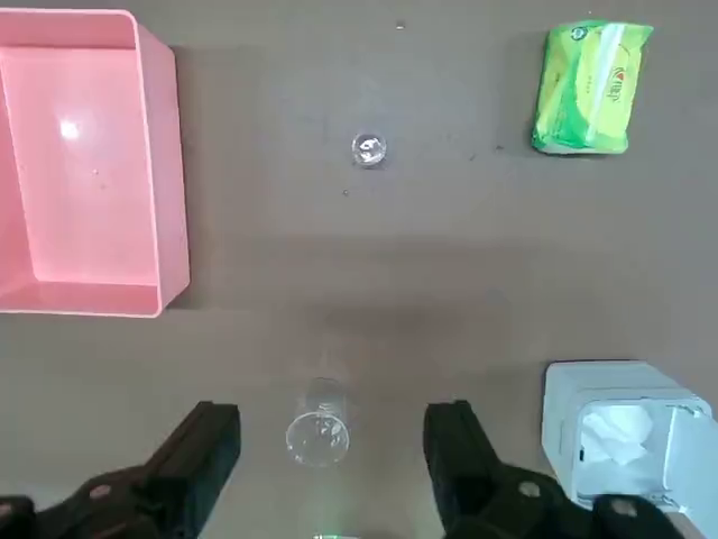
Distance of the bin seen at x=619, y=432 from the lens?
59.0 cm
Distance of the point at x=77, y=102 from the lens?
54.2 cm
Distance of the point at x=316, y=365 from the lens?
61.5 cm
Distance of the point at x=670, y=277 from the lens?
56.4 cm
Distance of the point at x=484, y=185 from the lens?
54.7 cm
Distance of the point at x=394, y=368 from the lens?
61.1 cm
